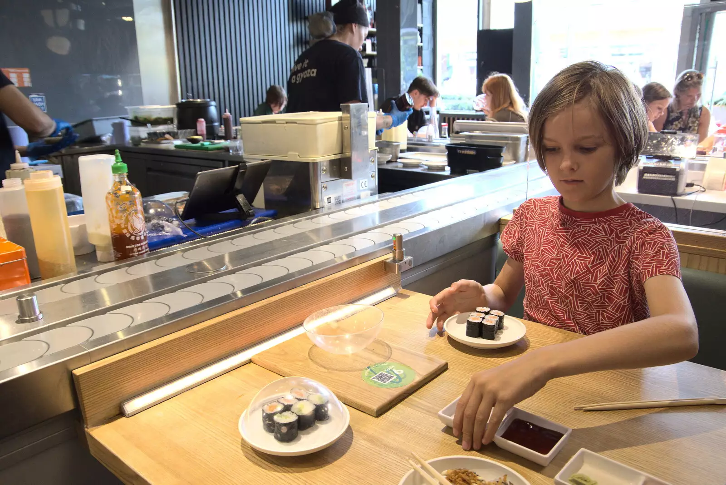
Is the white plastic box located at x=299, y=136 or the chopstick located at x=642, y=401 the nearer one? the chopstick
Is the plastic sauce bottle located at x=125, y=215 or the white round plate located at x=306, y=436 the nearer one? the white round plate
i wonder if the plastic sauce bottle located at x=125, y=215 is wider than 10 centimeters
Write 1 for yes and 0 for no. 0
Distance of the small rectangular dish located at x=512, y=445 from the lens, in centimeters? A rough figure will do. 93 centimeters
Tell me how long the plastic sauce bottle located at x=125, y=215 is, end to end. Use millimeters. 201 millimeters
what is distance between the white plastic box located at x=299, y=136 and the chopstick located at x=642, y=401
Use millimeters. 1067 millimeters
